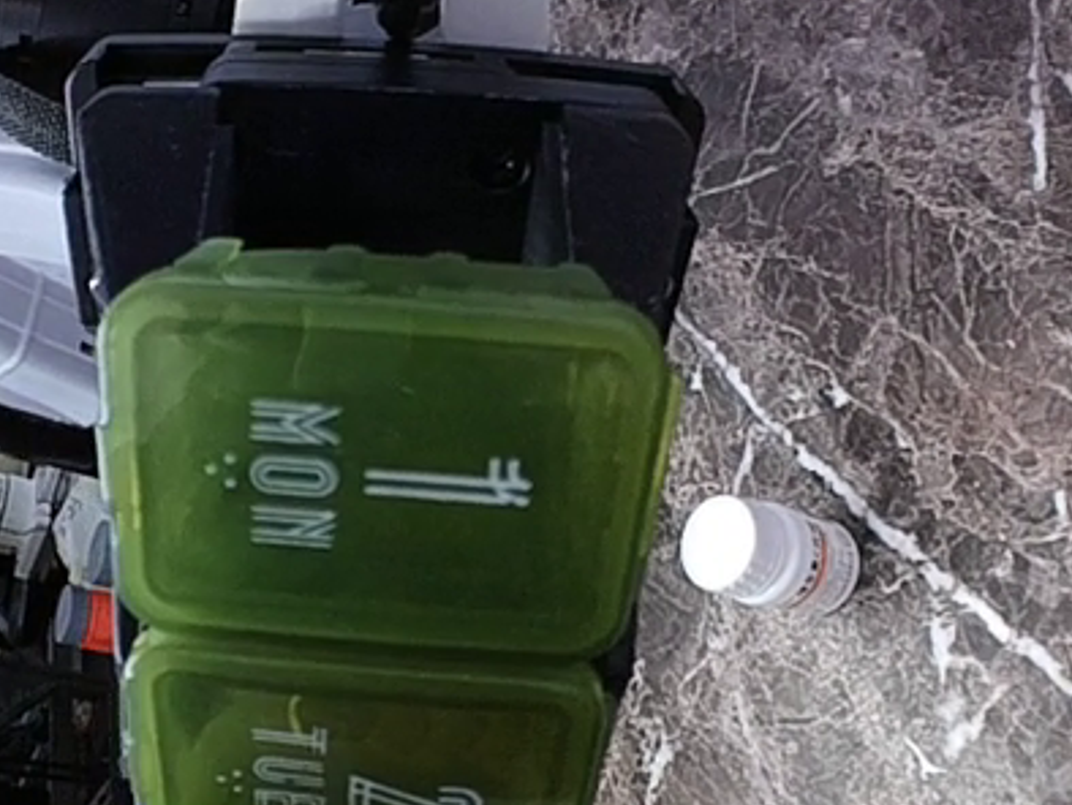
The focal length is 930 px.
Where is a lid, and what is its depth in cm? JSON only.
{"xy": [287, 765], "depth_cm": 7.6}
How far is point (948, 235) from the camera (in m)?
0.280
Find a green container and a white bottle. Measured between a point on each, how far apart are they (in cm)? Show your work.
Green container: at (365, 450), depth ≈ 6.8 cm
White bottle: at (757, 553), depth ≈ 25.3 cm
Offset across the image ≈ 10.7 cm
Depth offset = 25.3 - 6.8 = 18.5 cm
Total distance = √(offset across the image² + depth offset²) = √(10.7² + 18.5²) = 21.4 cm
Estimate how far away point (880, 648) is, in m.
0.266
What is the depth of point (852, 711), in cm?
26.7
